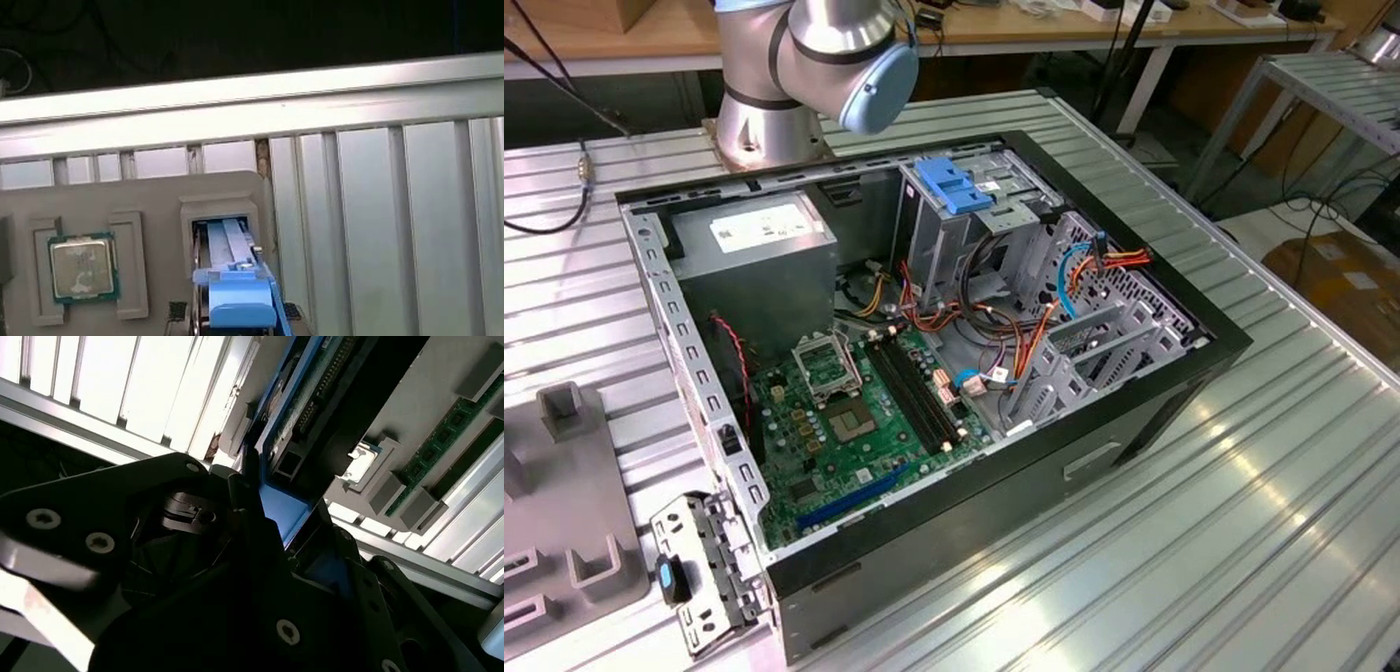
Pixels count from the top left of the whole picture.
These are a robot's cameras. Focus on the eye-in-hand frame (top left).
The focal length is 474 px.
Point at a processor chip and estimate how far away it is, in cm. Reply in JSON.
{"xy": [80, 268], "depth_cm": 25.8}
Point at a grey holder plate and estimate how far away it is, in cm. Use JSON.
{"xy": [143, 194], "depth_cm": 27.1}
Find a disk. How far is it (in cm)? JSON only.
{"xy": [232, 259], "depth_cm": 17.5}
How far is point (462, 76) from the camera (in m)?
0.278
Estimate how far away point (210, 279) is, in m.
0.148
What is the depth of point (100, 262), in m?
0.258
